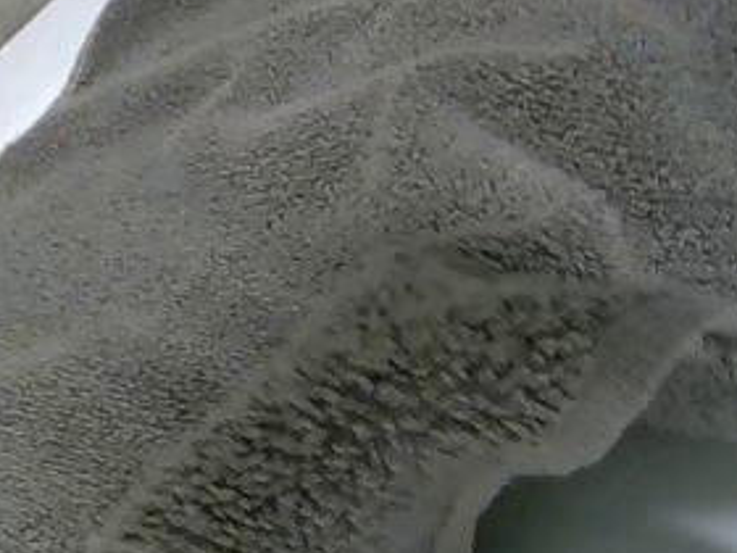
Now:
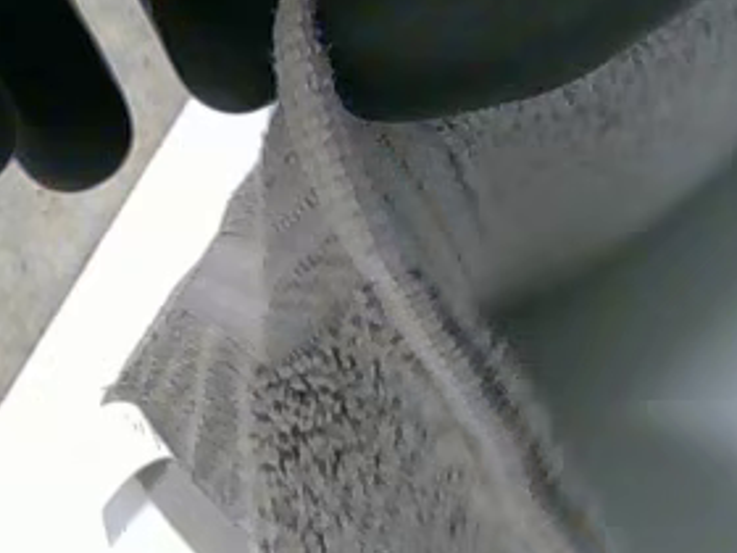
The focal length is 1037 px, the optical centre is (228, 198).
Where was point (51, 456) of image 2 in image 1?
out of view
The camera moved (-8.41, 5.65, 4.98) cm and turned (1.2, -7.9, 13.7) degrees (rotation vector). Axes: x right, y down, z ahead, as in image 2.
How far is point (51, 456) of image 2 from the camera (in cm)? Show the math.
Same point in image 1: out of view, so can't triangulate
Depth: about 54.3 cm
